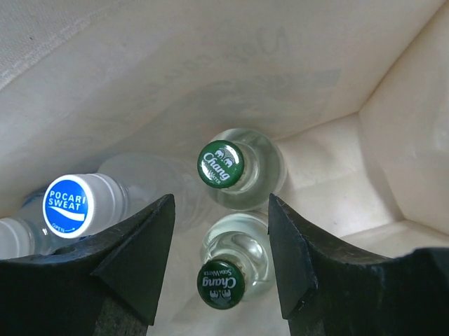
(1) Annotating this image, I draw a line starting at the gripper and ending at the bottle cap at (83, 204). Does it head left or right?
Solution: left
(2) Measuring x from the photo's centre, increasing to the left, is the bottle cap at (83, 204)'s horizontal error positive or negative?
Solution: positive
